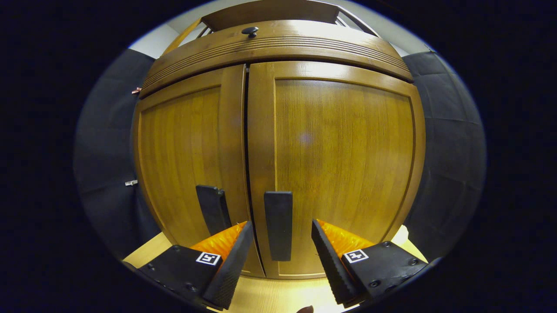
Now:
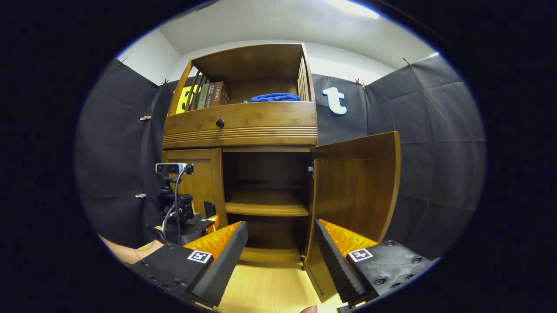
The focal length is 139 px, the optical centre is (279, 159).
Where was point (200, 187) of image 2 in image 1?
[192, 152]
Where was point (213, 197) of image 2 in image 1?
[221, 173]
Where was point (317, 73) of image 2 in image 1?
[341, 39]
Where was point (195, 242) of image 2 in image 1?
on the gripper
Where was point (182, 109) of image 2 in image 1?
hidden
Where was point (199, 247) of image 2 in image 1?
on the gripper
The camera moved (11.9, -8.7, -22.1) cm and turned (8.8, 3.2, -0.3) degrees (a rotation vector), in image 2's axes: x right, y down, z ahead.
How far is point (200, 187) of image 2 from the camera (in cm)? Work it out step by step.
Match in image 1: (192, 152)
Lens distortion: too large to triangulate
Depth ≈ 38.4 cm
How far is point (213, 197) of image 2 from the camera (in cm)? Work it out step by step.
Match in image 1: (221, 173)
Lens distortion: too large to triangulate
Depth ≈ 38.6 cm
